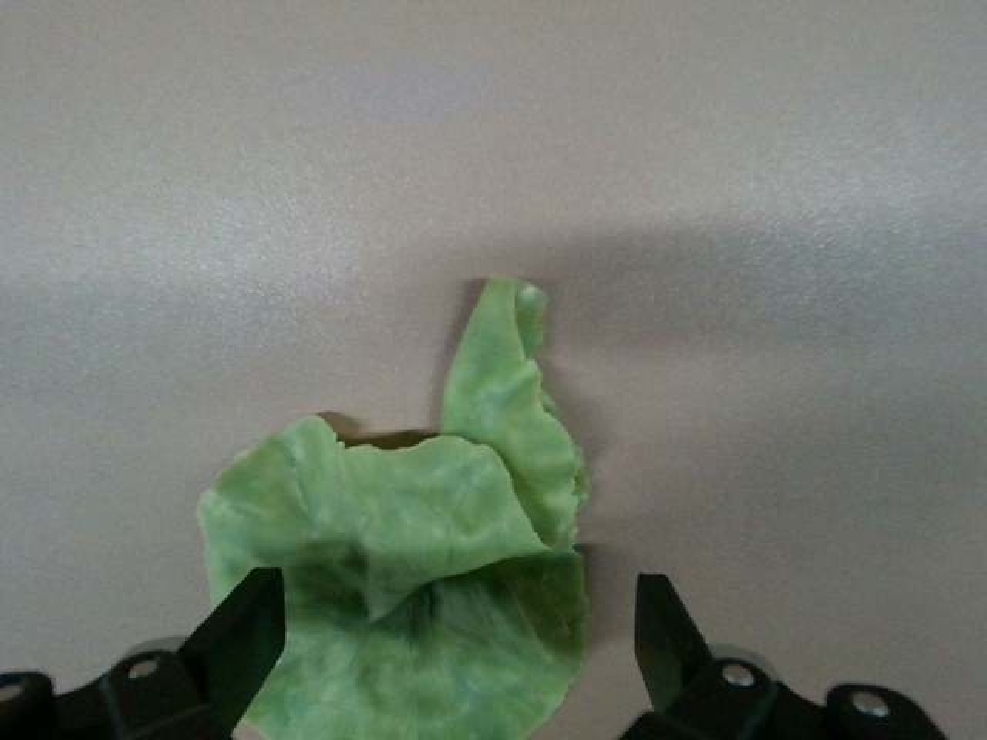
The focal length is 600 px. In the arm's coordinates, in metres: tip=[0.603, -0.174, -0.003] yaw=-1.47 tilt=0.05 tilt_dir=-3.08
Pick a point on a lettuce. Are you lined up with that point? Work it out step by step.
Lettuce: pixel (409, 595)
Spot straight below the gripper: (460, 602)
Error right in the picture: about -0.014 m
Error up in the picture: about 0.003 m
Picture right, in the arm's axes = (cos(yaw), sin(yaw)) = (cos(-1.47), sin(-1.47)) = (0.101, -0.995)
Picture up, in the arm's axes = (-sin(yaw), cos(yaw)) = (0.995, 0.101)
Move = error right * picture right + error up * picture up = -0.014 * (0.101, -0.995) + 0.003 * (0.995, 0.101) = (0.002, 0.014) m
Goal = tip + move = (0.603, -0.174) + (0.002, 0.014) = (0.605, -0.160) m
Distance to move = sqrt(0.002^2 + 0.014^2) = 0.014 m
Lined up (within 0.02 m)? 0.014 < 0.02, so yes
